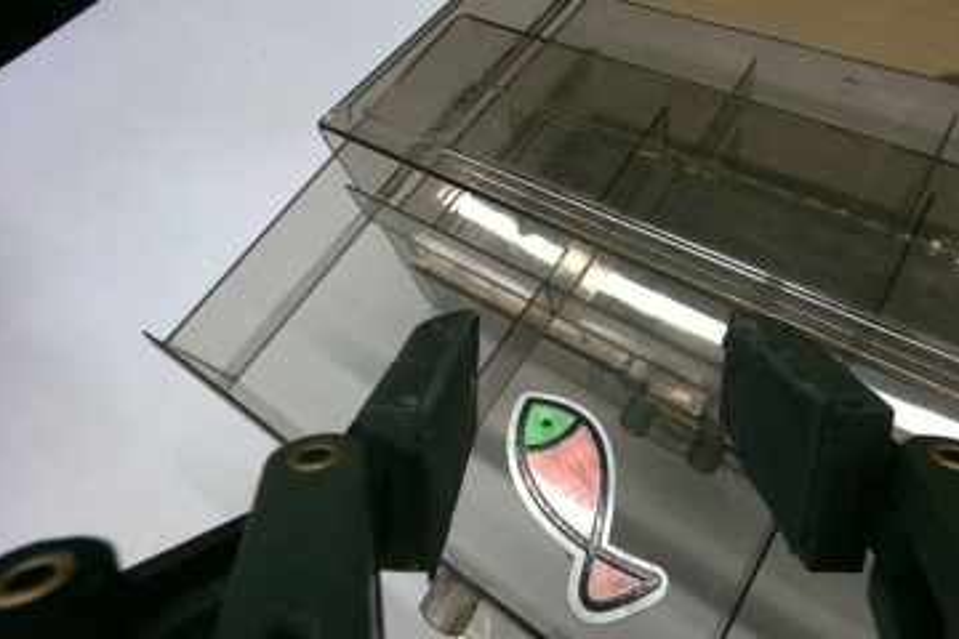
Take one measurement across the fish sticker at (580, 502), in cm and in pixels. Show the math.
Real size ≈ 1.6 cm
Edge pixels: (538, 521), (614, 488)
Apparent size = √((614 - 538)² + (521 - 488)²) = 83 px
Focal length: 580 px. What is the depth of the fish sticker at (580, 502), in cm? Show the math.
Distance = focal length × real size / apparent size = 580 × 1.6 / 83 = 11.2 cm
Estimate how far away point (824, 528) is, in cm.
7.1
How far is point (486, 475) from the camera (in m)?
0.21
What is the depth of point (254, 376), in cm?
24.7
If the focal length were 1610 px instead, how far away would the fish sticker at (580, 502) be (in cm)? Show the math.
Distance = focal length × real size / apparent size = 1610 × 1.6 / 83 = 31.0 cm
